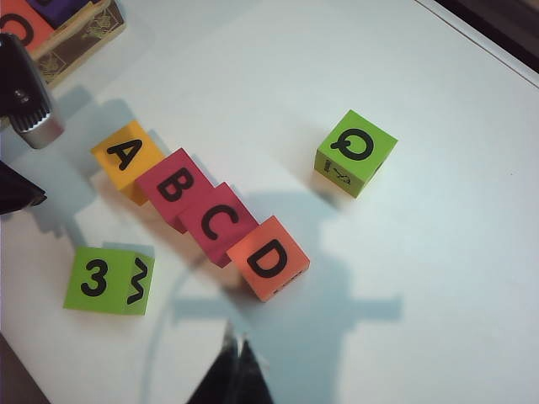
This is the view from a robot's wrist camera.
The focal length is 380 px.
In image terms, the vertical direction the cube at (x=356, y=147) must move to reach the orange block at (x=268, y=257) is down.
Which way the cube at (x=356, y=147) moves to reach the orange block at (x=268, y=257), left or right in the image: left.
